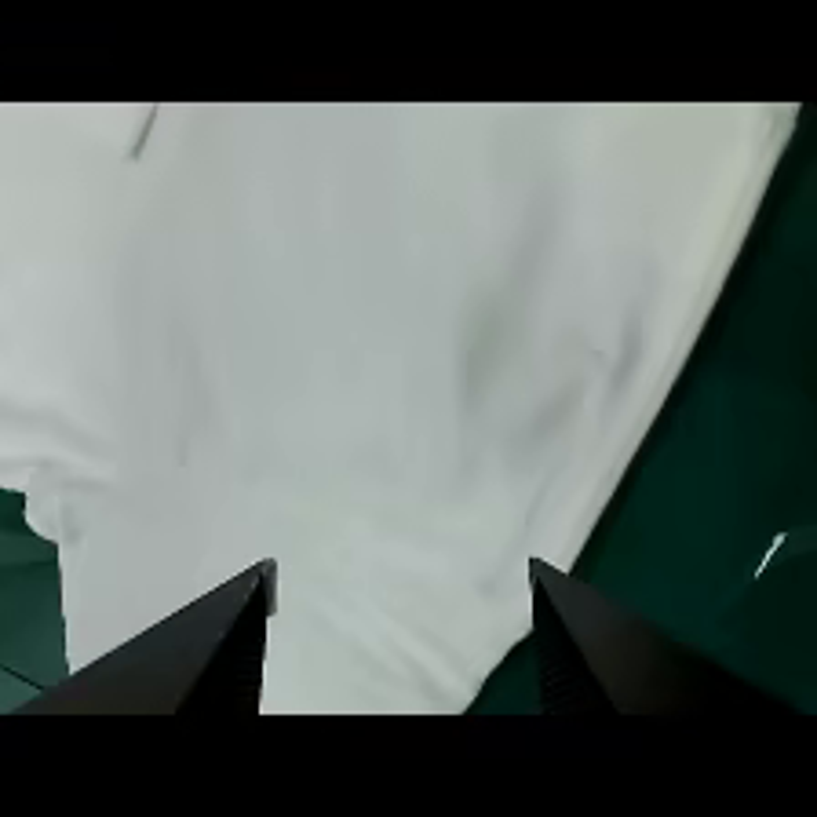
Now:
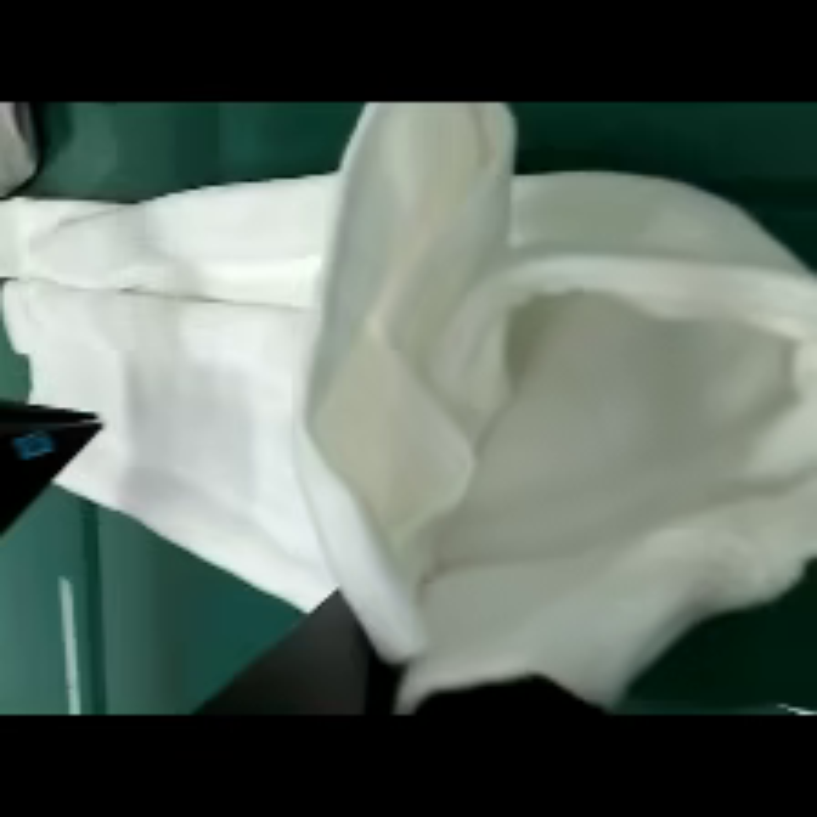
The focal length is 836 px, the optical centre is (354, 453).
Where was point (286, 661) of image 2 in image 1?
on the gripper
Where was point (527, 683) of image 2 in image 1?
on the gripper
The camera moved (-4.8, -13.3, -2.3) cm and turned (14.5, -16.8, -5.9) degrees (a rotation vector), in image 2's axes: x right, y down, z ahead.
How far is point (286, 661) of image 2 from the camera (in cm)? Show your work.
Match in image 1: it moves with the camera, so can't triangulate
Estimated depth ~ 11.9 cm
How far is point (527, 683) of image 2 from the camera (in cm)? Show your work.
Match in image 1: it moves with the camera, so can't triangulate
Estimated depth ~ 11.2 cm
